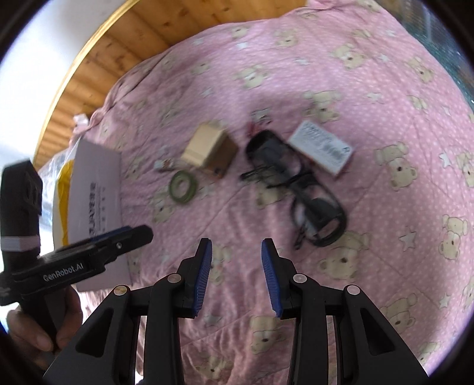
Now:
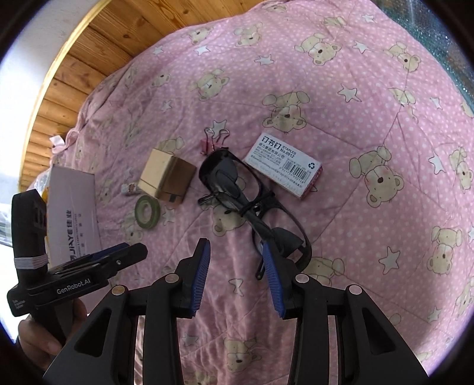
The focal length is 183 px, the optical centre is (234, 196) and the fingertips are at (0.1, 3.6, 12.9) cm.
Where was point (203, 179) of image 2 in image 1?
[248, 156]
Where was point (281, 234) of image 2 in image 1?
[322, 203]
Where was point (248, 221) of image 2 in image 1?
[291, 193]
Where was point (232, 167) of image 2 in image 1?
[277, 146]
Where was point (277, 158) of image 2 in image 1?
[317, 142]
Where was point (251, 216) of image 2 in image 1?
[295, 188]
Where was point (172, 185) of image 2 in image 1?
[217, 159]
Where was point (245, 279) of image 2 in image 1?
[283, 249]
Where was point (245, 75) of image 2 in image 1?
[285, 72]
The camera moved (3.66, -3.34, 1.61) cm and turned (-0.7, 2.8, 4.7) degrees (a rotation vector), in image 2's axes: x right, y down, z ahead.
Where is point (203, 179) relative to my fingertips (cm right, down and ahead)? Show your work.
Same point in image 1: (248, 156)
Lens distortion: small
Corrected for the turn = (248, 156) rotated by (0.7, -2.8, -4.7) degrees = (236, 153)
Disparity in x = 236 - 203 = 33 px
Pixels from centre = 236 - 234 = 2 px
Depth = (focal length * move right - pixels from centre * move ahead) / disparity = (183 * 3.66 - 2 * 1.61) / 33 = (669.78 - 3.22) / 33 = 666.56 / 33 = 20.2 cm
Right of the camera = (x - centre x) * depth / focal length = (203 - 234) * 20.2 / 183 = -3.4 cm
Down from the camera = (y - centre y) * depth / focal length = (179 - 196) * 20.2 / 183 = -1.9 cm
Offset = (right, down, depth) - fingertips = (-3.4, -1.9, 20.2) - (0.1, 3.6, 12.9) = (-3.5, -5.5, 7.3) cm
Is that point where the fingertips would close? no
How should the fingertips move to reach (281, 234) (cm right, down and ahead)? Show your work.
Same point in image 1: (322, 203)
Lens distortion: small
Corrected for the turn = (322, 203) rotated by (0.7, -2.8, -4.7) degrees = (311, 194)
Disparity in y = 194 - 234 = -40 px
Pixels from centre = 194 - 196 = -2 px
Depth = (focal length * move down - pixels from centre * move ahead) / disparity = (183 * (-3.34) - (-2) * 1.61) / (-40) = (-611.22 - (-3.22)) / (-40) = -608 / (-40) = 15.2 cm
Right of the camera ≈ 4.0 cm
Down from the camera ≈ 3.3 cm
Offset = (right, down, depth) - fingertips = (4.0, 3.3, 15.2) - (0.1, 3.6, 12.9) = (3.9, -0.3, 2.3) cm
Is that point where the fingertips would close? no
